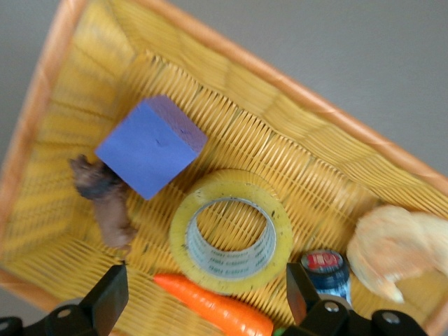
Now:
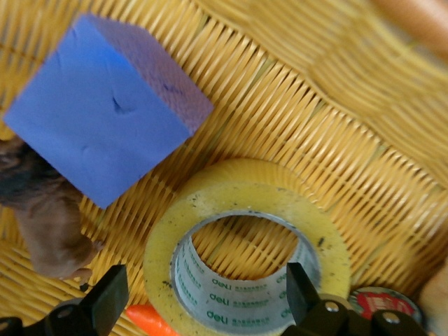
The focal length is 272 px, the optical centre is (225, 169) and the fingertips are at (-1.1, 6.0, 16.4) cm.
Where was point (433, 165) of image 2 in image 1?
[342, 167]
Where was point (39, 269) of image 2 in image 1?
[106, 241]
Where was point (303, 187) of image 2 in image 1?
[266, 186]
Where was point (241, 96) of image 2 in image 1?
[224, 130]
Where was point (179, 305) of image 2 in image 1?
[192, 260]
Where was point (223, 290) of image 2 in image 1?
[219, 257]
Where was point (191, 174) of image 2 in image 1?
[194, 181]
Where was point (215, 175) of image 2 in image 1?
[209, 179]
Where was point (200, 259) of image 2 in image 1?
[203, 238]
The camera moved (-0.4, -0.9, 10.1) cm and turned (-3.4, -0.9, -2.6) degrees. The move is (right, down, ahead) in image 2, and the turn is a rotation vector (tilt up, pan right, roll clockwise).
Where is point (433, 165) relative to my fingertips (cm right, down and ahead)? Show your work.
Same point in image 1: (342, 167)
Lens distortion: small
Without the rotation = (342, 167) rotated by (3.4, 0.9, 2.6) degrees = (348, 156)
Disparity in x = 348 − 433 = -85 px
Pixels from centre = 348 − 225 = 123 px
Depth = (focal length × move right − pixels from centre × move ahead) ÷ disparity = (272 × (-0.4) − 123 × 10.1) ÷ (-85) = (-108.8 − 1242.3) ÷ (-85) = -1351.1 ÷ (-85) = 15.9 cm
Right of the camera = (x − centre x) × depth ÷ focal length = (433 − 225) × 15.9 ÷ 272 = 12.2 cm
Down from the camera = (y − centre y) × depth ÷ focal length = (165 − 169) × 15.9 ÷ 272 = -0.2 cm
Offset = (right, down, depth) − fingertips = (12.2, -0.2, 15.9) − (-1.1, 6.0, 16.4) = (13.3, -6.2, -0.5) cm
Between the fingers? no
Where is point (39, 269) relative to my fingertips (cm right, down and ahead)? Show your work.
Same point in image 1: (106, 241)
Lens distortion: small
Without the rotation = (106, 241) rotated by (3.4, 0.9, 2.6) degrees = (110, 218)
Disparity in x = 110 − 39 = 71 px
Pixels from centre = 110 − 225 = -115 px
Depth = (focal length × move right − pixels from centre × move ahead) ÷ disparity = (272 × (-0.4) − (-115) × 10.1) ÷ 71 = (-108.8 − (-1161.5)) ÷ 71 = 1052.7 ÷ 71 = 14.8 cm
Right of the camera ≈ -10.3 cm
Down from the camera ≈ 5.6 cm
Offset = (right, down, depth) − fingertips = (-10.3, 5.6, 14.8) − (-1.1, 6.0, 16.4) = (-9.2, -0.4, -1.6) cm
Between the fingers? no
